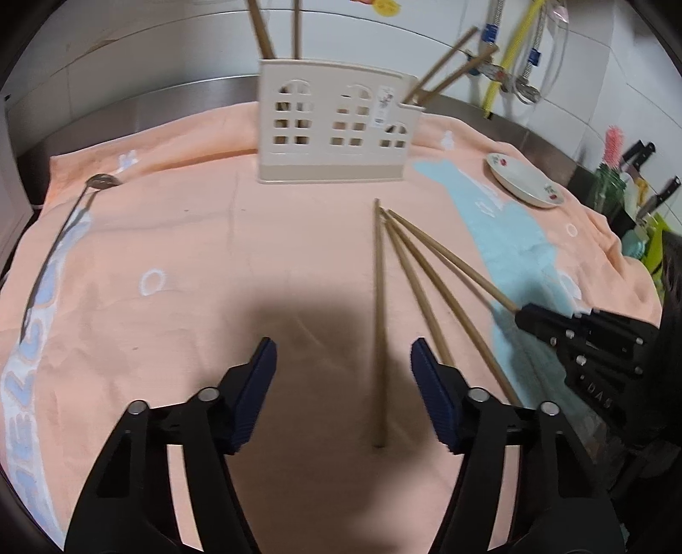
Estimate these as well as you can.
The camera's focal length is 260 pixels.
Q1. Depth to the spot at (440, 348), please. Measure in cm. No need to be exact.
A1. 17 centimeters

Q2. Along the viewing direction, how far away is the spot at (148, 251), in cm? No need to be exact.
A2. 18 centimeters

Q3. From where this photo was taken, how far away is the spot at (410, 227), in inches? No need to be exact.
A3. 10 inches

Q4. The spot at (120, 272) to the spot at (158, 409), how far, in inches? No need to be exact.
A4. 7 inches

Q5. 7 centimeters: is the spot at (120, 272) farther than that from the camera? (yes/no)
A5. yes

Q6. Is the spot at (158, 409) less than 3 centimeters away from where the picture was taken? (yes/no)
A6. no

